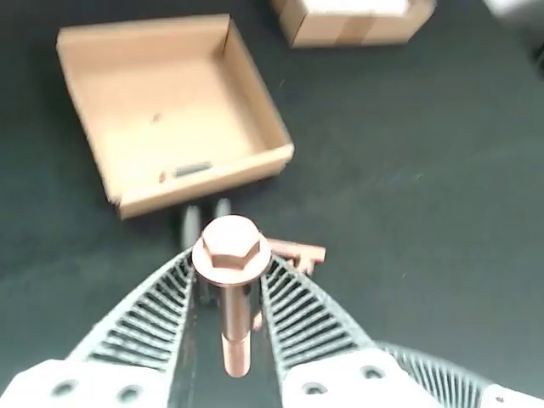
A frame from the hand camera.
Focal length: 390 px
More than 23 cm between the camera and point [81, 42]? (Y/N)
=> Y
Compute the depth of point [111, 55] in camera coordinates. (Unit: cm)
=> Approximately 34 cm.
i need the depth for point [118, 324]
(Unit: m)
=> Looks like 0.09 m.
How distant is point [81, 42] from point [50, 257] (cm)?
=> Just about 18 cm.
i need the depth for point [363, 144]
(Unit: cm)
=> 44 cm from the camera.
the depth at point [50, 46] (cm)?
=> I'd estimate 36 cm.
